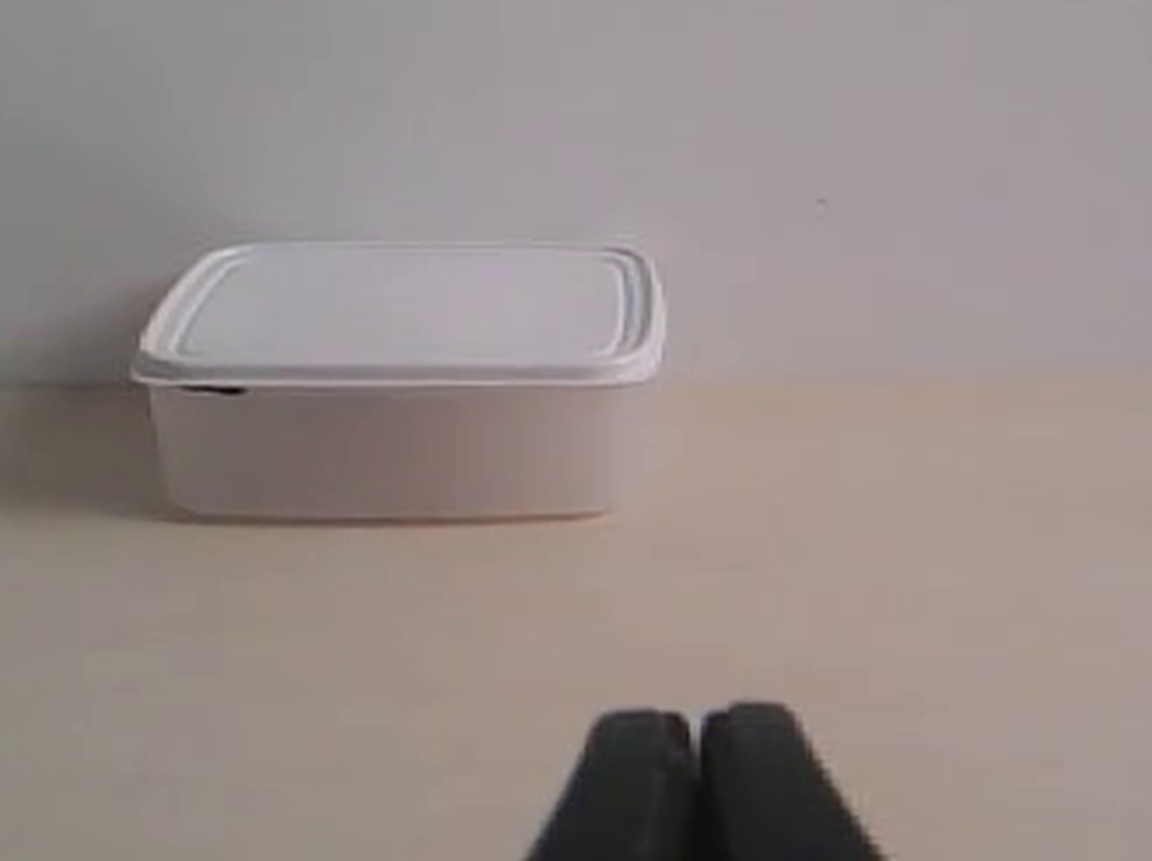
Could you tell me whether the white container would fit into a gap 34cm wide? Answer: yes
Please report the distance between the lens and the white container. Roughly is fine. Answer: ~59cm
